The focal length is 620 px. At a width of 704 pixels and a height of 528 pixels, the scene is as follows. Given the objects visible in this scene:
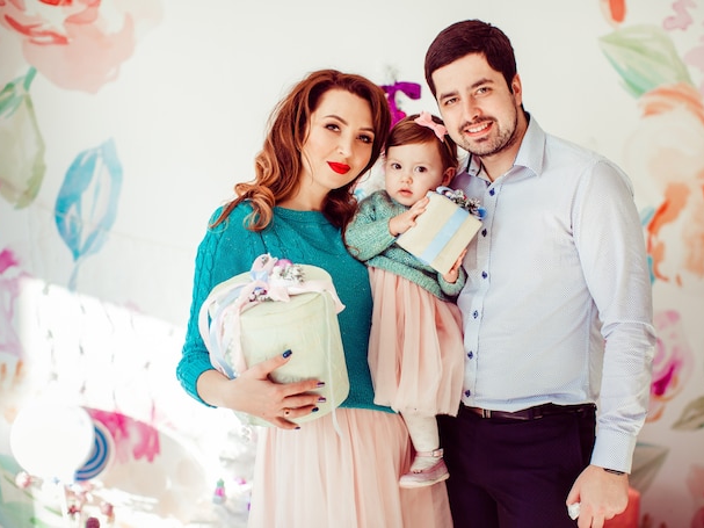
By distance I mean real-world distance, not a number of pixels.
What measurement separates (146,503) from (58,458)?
457mm

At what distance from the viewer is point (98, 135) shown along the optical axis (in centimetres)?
265

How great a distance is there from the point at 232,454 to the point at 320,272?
164 cm

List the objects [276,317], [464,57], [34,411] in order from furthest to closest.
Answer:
[34,411], [464,57], [276,317]

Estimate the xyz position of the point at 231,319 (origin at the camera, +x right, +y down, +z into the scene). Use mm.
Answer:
(-254, 117, 1316)

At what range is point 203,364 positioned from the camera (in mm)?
1578

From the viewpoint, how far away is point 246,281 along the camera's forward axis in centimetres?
140

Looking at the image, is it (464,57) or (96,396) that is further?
(96,396)

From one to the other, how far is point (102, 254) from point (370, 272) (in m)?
1.46

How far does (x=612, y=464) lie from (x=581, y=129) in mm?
1643

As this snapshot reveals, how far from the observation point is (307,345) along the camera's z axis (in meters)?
1.31

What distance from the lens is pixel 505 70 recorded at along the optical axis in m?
1.65

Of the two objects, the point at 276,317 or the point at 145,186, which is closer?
the point at 276,317

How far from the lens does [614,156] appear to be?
266cm

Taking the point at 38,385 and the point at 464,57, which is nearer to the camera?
the point at 464,57

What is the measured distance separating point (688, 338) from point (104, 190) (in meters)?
2.60

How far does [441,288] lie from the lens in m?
1.71

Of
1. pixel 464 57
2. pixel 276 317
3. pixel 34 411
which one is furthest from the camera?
pixel 34 411

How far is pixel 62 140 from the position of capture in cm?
263

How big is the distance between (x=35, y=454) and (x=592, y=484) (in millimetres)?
2122

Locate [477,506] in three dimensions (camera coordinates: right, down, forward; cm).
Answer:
(35, 67, 173)

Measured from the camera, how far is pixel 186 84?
2.67 m

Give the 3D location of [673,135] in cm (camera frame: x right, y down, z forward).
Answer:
(136, -54, 265)
